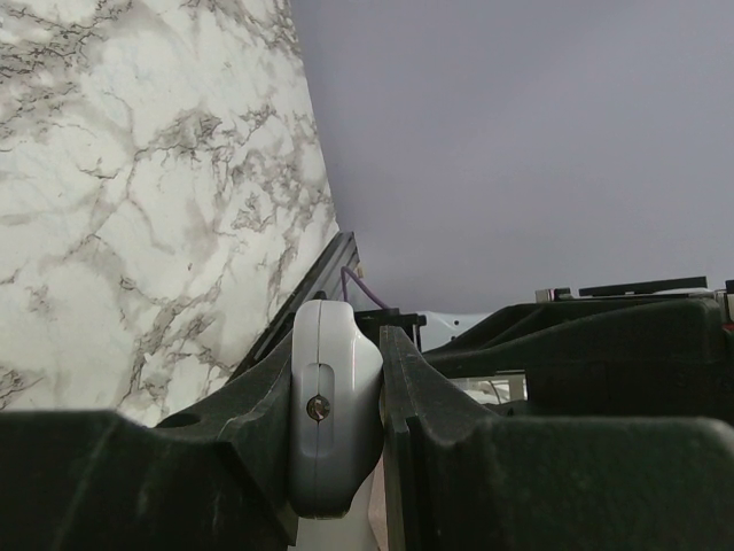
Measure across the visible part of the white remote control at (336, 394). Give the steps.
Physical size: about 4.7 cm
Opposite edges: (333, 516), (339, 300)
Size in pixels = sqrt((339 - 333)^2 + (516 - 300)^2) = 216 px
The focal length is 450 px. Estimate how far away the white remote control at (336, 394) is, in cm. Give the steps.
Distance = focal length * physical size / size in pixels = 450 * 4.7 / 216 = 9.8 cm
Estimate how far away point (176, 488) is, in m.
0.043
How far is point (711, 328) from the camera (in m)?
0.152
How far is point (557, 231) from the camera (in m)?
0.742
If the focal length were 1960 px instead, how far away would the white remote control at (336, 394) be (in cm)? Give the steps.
Distance = focal length * physical size / size in pixels = 1960 * 4.7 / 216 = 42.6 cm
